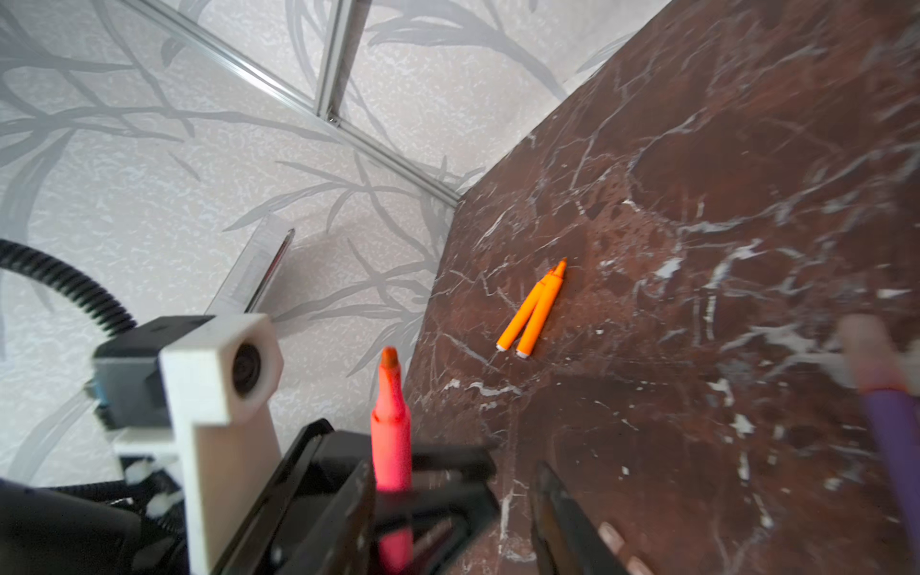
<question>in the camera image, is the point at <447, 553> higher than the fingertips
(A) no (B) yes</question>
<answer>A</answer>
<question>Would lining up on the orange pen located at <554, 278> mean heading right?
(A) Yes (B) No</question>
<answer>A</answer>
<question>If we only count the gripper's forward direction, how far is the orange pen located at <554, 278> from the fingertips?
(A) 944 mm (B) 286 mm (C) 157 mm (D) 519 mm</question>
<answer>B</answer>
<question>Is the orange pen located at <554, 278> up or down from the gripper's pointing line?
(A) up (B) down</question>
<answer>B</answer>
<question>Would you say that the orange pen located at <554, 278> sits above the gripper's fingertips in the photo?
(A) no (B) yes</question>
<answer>B</answer>
